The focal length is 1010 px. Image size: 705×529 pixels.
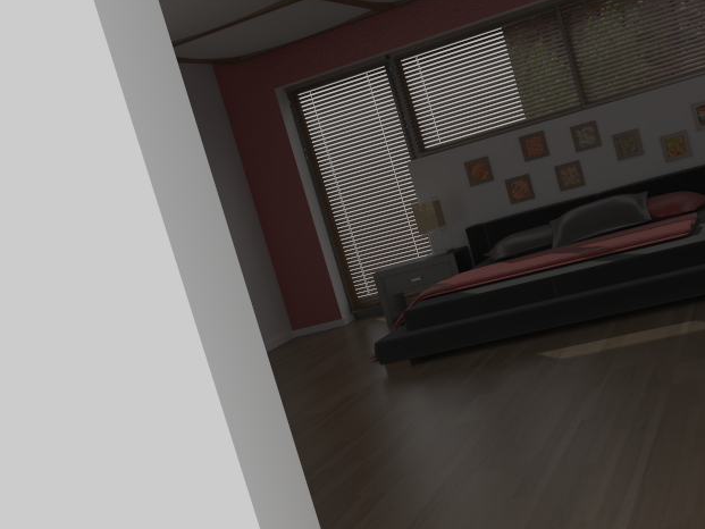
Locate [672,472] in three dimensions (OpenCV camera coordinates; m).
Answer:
(0.94, 0.61, 2.87)

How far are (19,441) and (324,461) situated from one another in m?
2.40

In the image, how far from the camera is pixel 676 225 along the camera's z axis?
584cm

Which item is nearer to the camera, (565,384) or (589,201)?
(565,384)

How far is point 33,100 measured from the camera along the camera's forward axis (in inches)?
71.2

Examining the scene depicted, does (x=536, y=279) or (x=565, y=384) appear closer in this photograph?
(x=565, y=384)

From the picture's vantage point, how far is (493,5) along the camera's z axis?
7.84 metres

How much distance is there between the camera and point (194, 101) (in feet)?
27.7

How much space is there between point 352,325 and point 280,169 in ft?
4.82

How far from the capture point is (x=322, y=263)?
345 inches

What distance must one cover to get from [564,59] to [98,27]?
6656 mm

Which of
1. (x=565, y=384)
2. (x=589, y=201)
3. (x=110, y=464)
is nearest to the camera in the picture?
(x=110, y=464)

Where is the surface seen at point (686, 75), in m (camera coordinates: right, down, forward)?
(2.55, -1.45, 7.56)

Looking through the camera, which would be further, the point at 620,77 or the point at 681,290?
the point at 620,77

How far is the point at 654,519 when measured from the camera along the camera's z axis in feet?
8.44

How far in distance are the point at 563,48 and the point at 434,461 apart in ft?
16.3

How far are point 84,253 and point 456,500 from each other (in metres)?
1.79

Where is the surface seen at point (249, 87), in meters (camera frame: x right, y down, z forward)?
(-0.87, -1.50, 8.75)

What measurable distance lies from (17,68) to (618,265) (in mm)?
4160

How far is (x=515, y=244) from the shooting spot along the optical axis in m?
7.17

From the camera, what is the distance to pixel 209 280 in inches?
72.2

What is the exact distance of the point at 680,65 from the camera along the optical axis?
7.54 meters

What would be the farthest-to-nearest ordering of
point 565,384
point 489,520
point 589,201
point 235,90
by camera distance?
1. point 235,90
2. point 589,201
3. point 565,384
4. point 489,520
